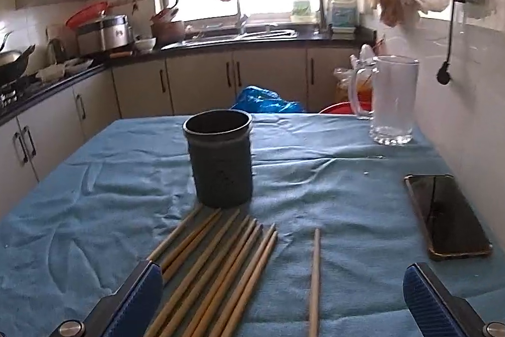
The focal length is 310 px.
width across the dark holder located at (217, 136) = 72 mm
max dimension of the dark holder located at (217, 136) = 125 mm
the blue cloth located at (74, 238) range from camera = 320 mm
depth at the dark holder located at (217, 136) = 327 mm
